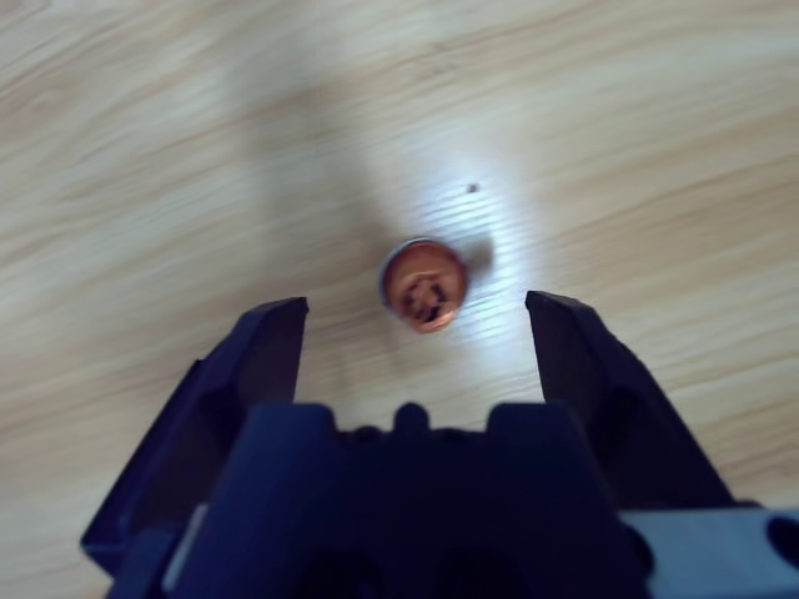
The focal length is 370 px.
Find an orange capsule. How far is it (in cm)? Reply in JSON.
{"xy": [426, 275], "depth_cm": 13.5}
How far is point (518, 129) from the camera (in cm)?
13.7
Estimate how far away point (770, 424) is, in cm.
19.0
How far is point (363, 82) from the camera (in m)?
0.130
